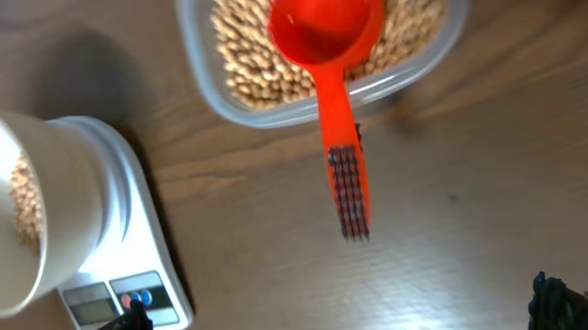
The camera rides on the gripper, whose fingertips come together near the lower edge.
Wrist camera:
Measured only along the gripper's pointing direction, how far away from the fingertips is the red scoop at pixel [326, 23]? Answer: Estimated 17.1 centimetres.
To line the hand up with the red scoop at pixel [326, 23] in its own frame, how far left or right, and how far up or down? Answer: Move 0.3 centimetres left and 6.8 centimetres up.
